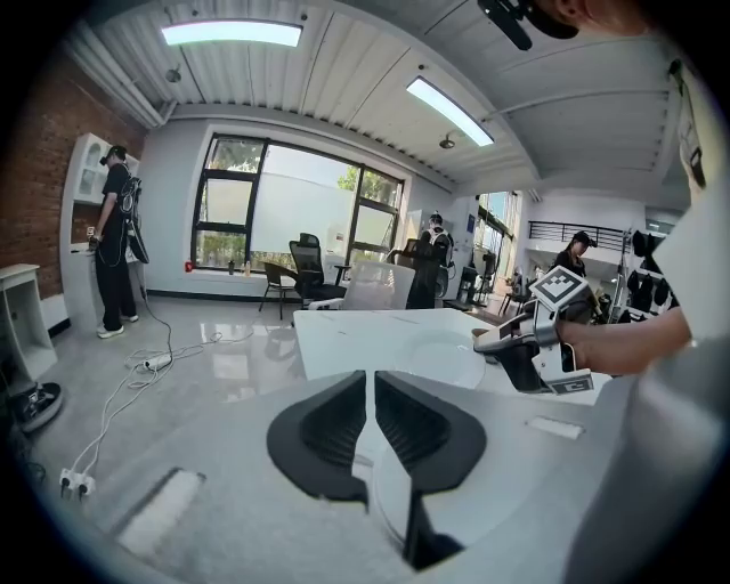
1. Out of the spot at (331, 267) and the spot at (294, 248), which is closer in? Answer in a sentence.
When the spot at (331, 267) and the spot at (294, 248) are compared by distance to the camera, the closer is the spot at (294, 248).
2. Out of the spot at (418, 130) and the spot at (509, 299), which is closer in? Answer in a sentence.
When the spot at (418, 130) and the spot at (509, 299) are compared by distance to the camera, the closer is the spot at (418, 130).
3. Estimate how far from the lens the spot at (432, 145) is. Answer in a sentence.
The spot at (432, 145) lies at roughly 2.24 m from the camera.
